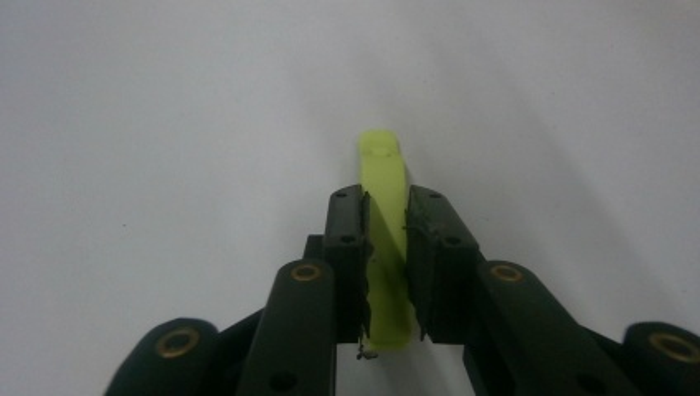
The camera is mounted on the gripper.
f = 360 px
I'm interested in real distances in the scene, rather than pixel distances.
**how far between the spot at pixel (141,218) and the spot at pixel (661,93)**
roughly 18.6 cm

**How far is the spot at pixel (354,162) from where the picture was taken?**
roughly 12.1 cm

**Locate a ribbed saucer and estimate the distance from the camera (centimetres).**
I don't see any ribbed saucer in this image.

